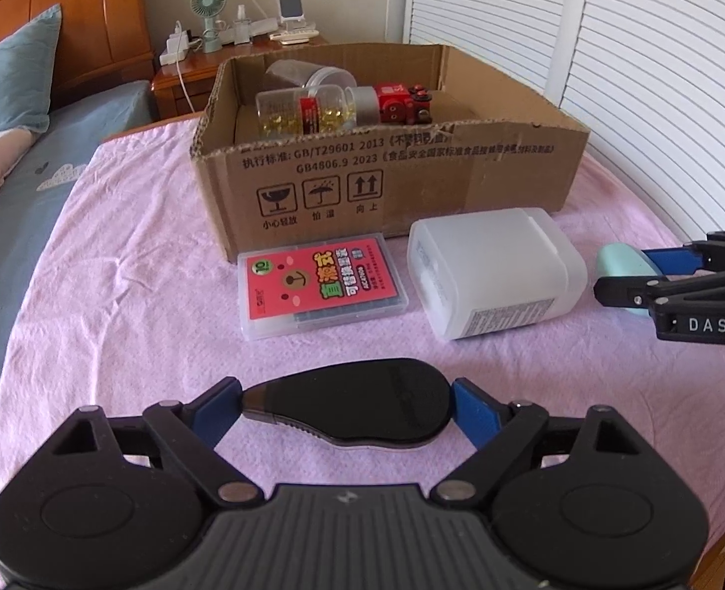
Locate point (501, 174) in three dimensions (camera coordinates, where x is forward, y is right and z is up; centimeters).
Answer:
(21.1, 8.7, 7.5)

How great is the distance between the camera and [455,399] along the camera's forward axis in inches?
5.29

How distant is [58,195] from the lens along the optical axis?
414mm

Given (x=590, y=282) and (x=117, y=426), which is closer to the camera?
(x=117, y=426)

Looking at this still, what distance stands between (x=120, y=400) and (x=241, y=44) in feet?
3.47

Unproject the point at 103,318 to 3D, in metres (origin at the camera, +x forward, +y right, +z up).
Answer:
(0.184, -0.157, -0.014)

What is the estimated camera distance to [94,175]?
28.8 centimetres

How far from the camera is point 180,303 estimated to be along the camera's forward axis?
0.19 m

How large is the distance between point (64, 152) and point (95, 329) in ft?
1.97

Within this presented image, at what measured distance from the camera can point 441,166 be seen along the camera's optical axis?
197mm

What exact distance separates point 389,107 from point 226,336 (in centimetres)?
23.6

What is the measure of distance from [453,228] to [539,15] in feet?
2.32

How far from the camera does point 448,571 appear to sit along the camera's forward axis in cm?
4.1

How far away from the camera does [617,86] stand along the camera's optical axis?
0.41m

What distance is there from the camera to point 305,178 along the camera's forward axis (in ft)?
0.59

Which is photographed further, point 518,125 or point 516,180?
point 516,180

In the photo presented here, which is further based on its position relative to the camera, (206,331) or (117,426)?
(206,331)

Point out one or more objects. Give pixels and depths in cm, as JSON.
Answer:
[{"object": "box", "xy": [391, 179], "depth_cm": 19.6}, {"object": "bed", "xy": [118, 309], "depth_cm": 18.8}]
